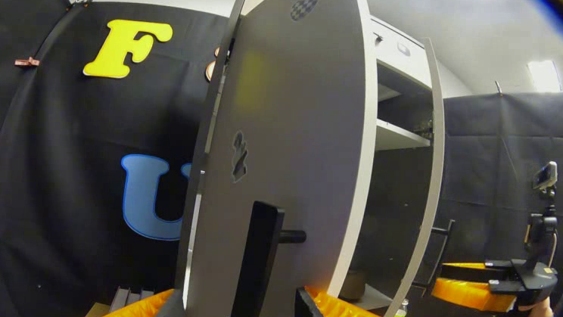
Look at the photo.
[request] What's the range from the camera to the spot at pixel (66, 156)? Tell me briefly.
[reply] Looks like 587 mm.
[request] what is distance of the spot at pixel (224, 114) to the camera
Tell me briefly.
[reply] 354 mm or so.
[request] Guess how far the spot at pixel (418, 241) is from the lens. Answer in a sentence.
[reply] I'd say 451 mm.
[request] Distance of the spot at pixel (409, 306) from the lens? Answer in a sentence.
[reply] It's 856 mm away.
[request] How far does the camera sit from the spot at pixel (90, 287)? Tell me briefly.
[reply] 573 mm.
